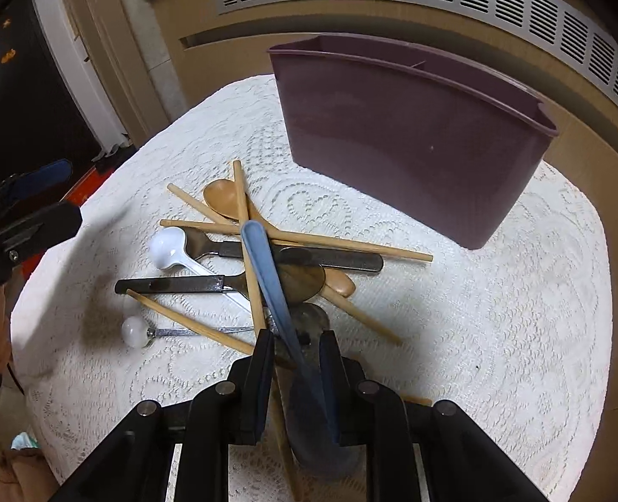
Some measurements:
How far does the camera sit from the blue spoon at x=268, y=275? 5.6 inches
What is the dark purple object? A plastic container
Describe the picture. A black gripper reaches over a pile of spoons and chopsticks on a white textured tablecloth, with a dark purple container behind them.
How far does the spot at x=134, y=331 lie from the point of view of this shot? 5.3 inches
From this vantage point, how far off is the surface at x=321, y=164? 8.0 inches
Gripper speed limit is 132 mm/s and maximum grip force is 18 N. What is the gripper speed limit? The gripper speed limit is 132 mm/s.
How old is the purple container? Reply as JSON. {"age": null, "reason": "The photo can't show how old the container is."}
What distance separates the surface at x=291, y=445 from the spot at x=134, y=331? 4.6 inches
